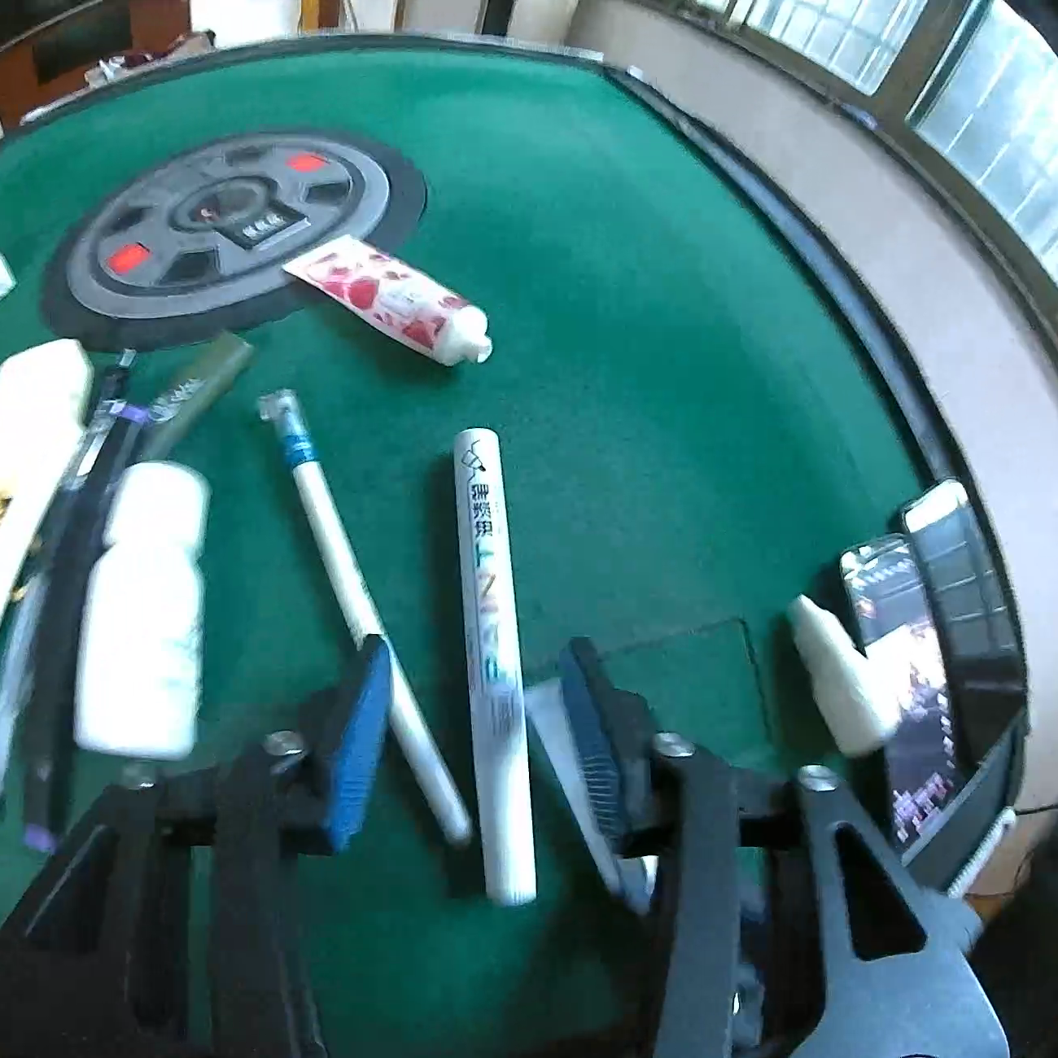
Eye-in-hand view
**Camera-to-white marker at (478, 472) range? Answer in a sentence.**
The white marker at (478, 472) sits 15.9 cm from the camera.

**Camera-to-white bottle at (138, 655) range? Answer in a sentence.**
The white bottle at (138, 655) sits 10.4 cm from the camera.

**Camera-to-grey round disc at (202, 233) range? Answer in a sentence.**
The grey round disc at (202, 233) sits 20.4 cm from the camera.

